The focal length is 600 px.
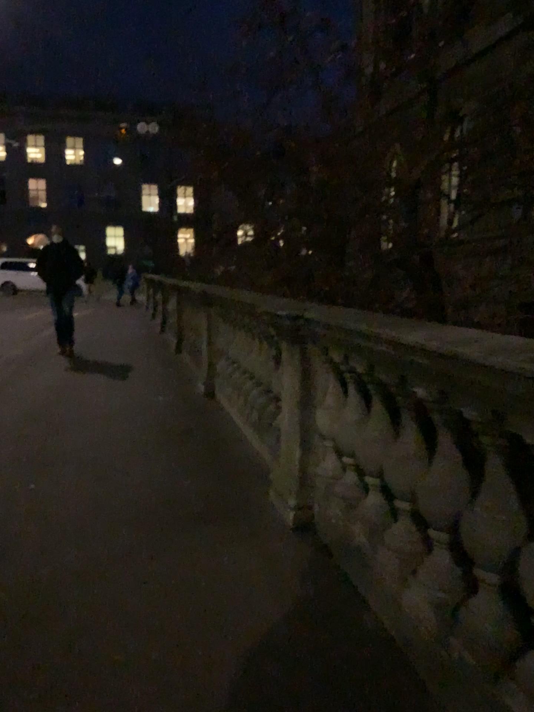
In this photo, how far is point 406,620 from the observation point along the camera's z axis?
6.24 ft

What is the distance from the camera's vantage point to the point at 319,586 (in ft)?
7.66

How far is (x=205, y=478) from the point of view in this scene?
11.6 feet

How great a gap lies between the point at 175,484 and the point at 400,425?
1739mm

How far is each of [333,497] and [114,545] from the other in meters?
1.03

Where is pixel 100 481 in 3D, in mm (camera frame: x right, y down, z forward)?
(-976, 783, 3514)

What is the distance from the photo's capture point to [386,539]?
86.5 inches

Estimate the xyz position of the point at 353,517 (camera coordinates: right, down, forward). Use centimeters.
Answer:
(36, 70, 246)

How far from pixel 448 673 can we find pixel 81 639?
121 cm

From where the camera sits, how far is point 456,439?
1780 mm

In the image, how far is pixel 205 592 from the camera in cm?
233

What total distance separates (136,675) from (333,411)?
1.31 meters

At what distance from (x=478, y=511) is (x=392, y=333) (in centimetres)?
56

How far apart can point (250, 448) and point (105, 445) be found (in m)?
1.03

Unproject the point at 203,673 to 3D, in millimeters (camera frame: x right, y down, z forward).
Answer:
(-198, 1023, 1880)

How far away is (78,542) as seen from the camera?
9.08ft

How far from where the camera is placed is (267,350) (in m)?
4.09

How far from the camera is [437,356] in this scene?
156 centimetres
